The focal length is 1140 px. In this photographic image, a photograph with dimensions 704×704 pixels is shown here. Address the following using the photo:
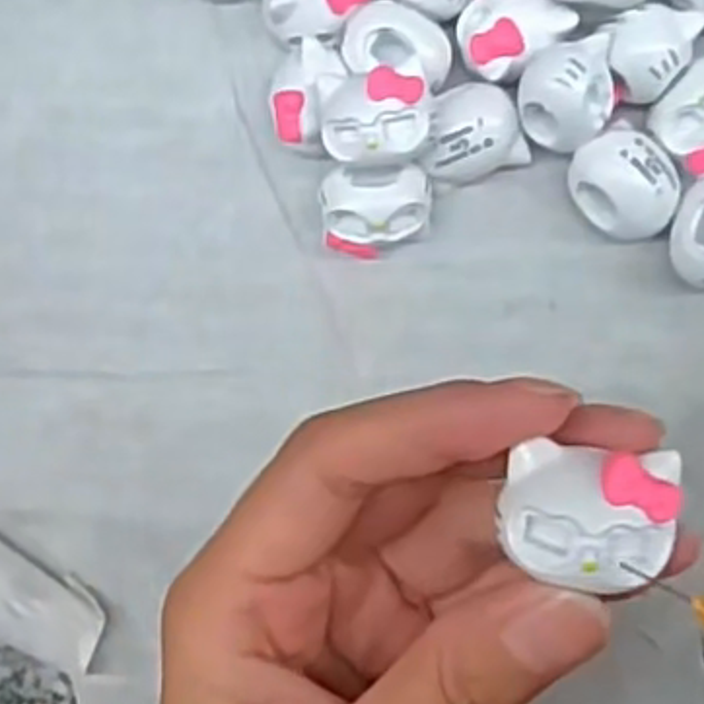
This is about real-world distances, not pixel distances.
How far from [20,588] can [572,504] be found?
0.145m

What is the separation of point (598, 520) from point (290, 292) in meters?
0.122

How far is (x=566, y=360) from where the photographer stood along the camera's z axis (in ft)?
0.863

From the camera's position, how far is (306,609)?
19.2 cm

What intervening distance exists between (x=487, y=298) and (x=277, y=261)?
0.050 metres

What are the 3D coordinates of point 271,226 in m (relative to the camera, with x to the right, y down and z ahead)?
(-0.019, -0.030, 0.271)

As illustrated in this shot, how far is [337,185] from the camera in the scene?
25.3 cm

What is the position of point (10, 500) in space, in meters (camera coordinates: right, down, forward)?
(-0.081, 0.035, 0.267)

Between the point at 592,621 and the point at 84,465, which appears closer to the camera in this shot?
the point at 592,621

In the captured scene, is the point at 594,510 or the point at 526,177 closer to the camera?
the point at 594,510

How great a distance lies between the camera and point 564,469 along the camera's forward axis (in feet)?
0.556

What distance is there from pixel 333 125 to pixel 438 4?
0.136 ft

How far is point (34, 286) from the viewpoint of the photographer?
27.2 centimetres

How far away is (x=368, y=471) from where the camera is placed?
0.177 meters

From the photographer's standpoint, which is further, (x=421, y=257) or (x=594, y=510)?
(x=421, y=257)

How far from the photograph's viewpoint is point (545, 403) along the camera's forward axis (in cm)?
16.8

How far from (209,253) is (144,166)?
2.7 cm

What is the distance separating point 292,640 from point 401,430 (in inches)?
1.72

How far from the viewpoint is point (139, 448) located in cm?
26.8

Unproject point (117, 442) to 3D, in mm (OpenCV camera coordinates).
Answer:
(-56, 21, 268)

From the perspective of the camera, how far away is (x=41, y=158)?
0.275m
